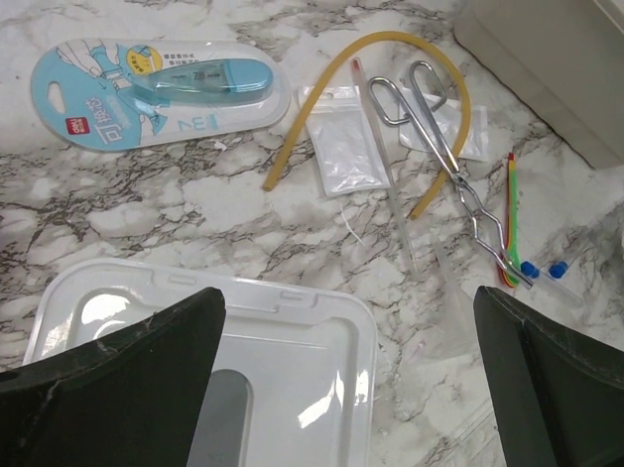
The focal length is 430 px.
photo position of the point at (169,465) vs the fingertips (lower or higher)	lower
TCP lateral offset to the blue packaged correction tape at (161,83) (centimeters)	13.4 left
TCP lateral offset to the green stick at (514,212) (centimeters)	15.1 right
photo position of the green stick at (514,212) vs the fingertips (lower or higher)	higher
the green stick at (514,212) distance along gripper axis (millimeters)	216
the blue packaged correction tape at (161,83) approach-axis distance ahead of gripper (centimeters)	18.8
